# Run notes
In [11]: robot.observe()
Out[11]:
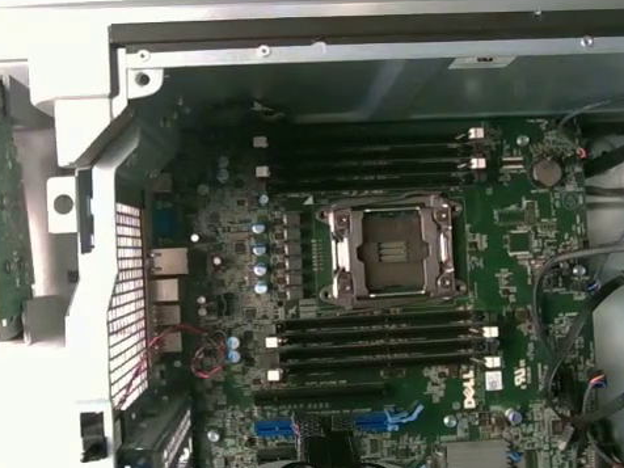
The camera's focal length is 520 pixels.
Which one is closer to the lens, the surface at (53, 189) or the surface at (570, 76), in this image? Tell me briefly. the surface at (53, 189)
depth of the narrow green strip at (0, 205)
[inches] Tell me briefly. Somewhere near 12.1in.
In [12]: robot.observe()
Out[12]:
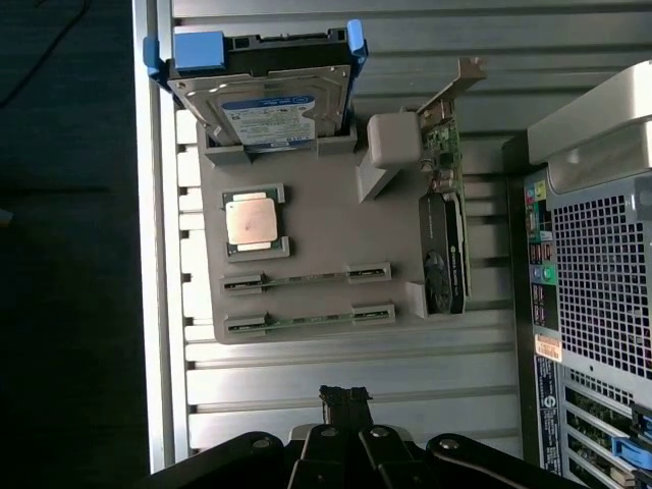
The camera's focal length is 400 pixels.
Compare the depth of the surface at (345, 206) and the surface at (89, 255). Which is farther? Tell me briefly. the surface at (89, 255)
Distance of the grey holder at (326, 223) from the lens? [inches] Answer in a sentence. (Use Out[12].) The grey holder at (326, 223) sits about 14.3in away.
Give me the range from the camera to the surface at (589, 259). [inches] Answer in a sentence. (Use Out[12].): I'd say 10.9in.
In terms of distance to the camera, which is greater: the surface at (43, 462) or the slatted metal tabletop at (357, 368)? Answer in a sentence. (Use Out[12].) The farther one is the surface at (43, 462).
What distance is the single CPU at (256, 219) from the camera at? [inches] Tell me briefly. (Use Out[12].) 13.7in, roughly.
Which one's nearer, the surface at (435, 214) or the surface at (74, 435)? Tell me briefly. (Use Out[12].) The surface at (435, 214).
